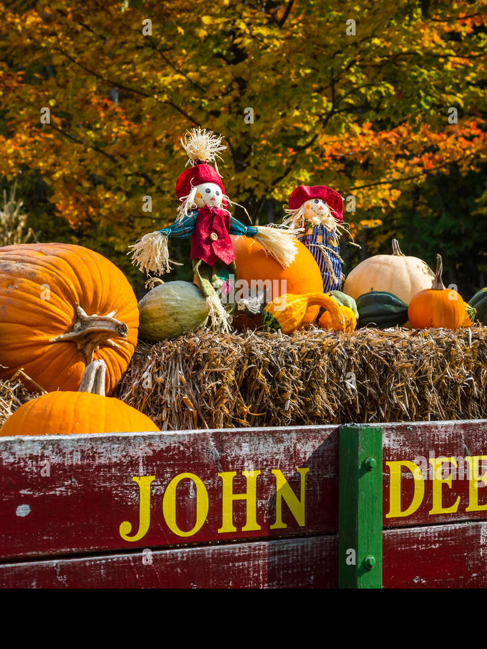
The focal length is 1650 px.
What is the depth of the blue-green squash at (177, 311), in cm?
665.6
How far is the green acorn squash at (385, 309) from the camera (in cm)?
817.2
